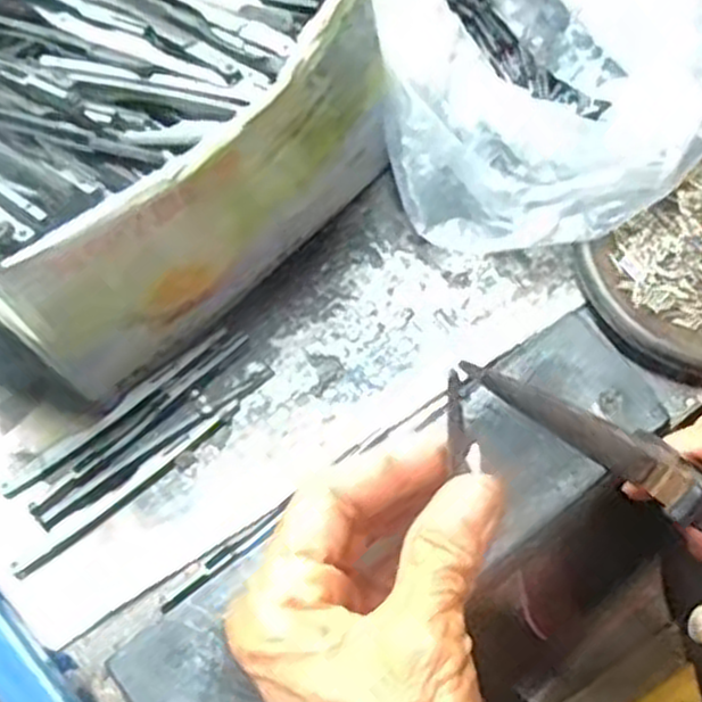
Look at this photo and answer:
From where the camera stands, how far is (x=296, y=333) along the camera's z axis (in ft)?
1.19

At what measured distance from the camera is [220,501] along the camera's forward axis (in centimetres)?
33.4

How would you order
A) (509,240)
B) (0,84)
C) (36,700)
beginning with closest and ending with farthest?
(36,700) < (0,84) < (509,240)

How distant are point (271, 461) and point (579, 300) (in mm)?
138

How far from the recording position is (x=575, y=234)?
0.34m

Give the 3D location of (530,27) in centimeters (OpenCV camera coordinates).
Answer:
(7.3, -12.4, 37.6)

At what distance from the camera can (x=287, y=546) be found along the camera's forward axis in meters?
0.22

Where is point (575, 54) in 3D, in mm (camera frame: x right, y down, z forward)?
(91, -115, 374)

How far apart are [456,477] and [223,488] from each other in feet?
0.43

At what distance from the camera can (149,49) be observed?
322 millimetres

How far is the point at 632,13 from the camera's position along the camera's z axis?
36.9cm

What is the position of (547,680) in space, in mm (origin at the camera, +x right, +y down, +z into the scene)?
(116, 194, 487)

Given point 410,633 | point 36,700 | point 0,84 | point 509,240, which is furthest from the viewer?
point 509,240

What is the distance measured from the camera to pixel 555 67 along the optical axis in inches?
14.81

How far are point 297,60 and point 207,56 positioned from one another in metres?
0.04

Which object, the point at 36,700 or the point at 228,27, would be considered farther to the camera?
the point at 228,27

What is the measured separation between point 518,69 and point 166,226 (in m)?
0.17

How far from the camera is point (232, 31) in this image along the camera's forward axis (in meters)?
0.33

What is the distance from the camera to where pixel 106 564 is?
1.069 feet

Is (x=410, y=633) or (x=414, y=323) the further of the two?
(x=414, y=323)

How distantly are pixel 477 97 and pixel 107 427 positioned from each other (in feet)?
0.61

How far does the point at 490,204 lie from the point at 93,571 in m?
0.20

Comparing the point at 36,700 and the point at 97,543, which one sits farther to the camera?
the point at 97,543
